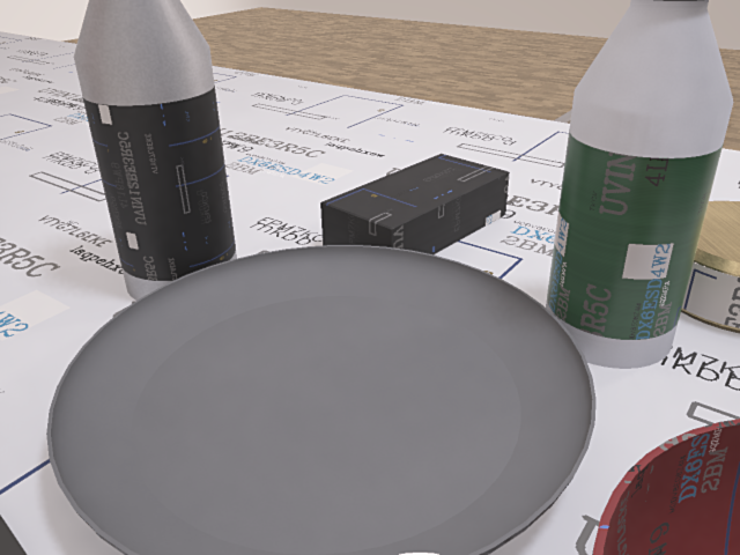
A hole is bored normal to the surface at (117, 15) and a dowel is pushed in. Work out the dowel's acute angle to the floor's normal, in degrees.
About 64°.
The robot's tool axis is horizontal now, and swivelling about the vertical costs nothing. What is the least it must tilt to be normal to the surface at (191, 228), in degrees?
About 0°.
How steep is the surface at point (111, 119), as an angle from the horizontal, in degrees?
About 90°.
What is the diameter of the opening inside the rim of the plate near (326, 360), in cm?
About 20 cm.
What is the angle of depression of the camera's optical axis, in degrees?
About 29°.
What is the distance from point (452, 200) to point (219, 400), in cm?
About 18 cm.
